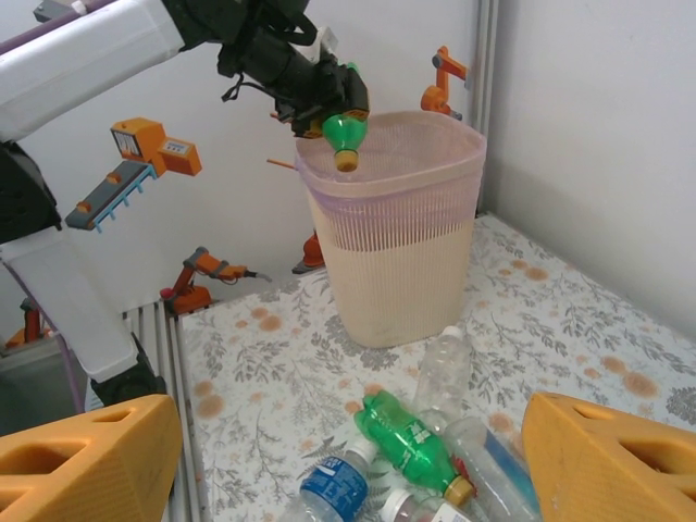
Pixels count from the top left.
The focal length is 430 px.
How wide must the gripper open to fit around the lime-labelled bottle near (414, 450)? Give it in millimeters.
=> 55 mm
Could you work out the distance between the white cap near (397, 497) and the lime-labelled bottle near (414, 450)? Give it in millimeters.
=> 52 mm
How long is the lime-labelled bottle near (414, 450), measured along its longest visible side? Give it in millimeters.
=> 163 mm
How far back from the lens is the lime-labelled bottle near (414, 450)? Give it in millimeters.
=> 479 mm
